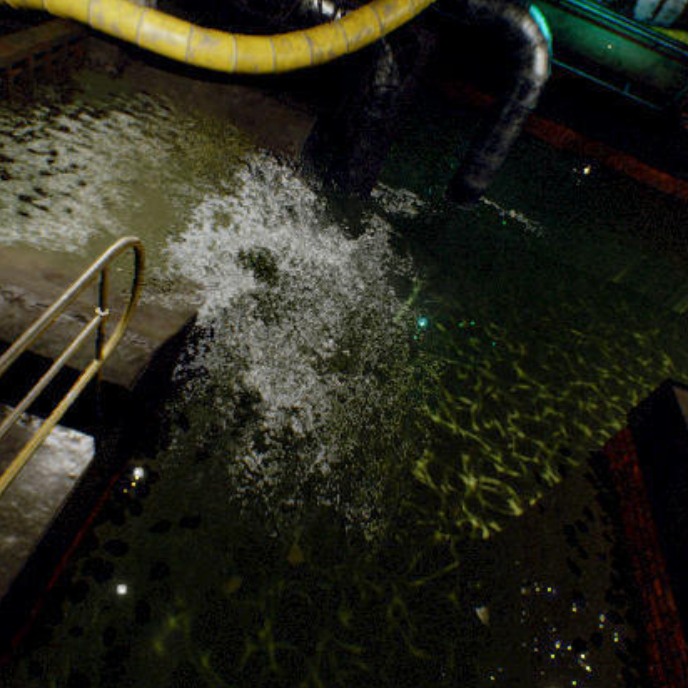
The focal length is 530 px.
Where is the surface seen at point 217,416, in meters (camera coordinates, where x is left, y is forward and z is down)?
(2.05, 8.85, 1.14)

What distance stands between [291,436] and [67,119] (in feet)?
20.0

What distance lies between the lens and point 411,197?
15.3 metres

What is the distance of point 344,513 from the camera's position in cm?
917

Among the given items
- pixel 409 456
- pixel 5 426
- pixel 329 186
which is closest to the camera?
pixel 5 426

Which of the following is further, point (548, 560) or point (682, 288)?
point (682, 288)

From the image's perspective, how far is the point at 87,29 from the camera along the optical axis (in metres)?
5.55

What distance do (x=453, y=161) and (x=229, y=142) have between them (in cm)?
977

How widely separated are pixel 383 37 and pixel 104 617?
795 cm

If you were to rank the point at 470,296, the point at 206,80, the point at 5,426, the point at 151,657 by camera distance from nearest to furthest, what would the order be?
the point at 5,426 → the point at 206,80 → the point at 151,657 → the point at 470,296

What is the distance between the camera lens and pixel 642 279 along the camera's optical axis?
15.9 metres

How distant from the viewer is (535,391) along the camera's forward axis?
13123 millimetres

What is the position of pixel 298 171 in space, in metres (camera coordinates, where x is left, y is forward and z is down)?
(0.60, 6.83, -2.29)

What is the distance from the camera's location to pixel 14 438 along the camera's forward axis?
3087 mm

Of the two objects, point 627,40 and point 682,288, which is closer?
point 627,40

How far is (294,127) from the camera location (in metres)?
6.38

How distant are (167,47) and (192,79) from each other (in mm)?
791

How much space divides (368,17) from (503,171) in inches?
359

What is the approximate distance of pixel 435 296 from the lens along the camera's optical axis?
1421 centimetres

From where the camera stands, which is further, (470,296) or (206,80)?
(470,296)

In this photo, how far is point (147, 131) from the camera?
5685 millimetres

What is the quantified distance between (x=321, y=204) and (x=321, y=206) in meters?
0.75

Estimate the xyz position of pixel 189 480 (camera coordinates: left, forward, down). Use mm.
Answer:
(2249, 8024, 1938)
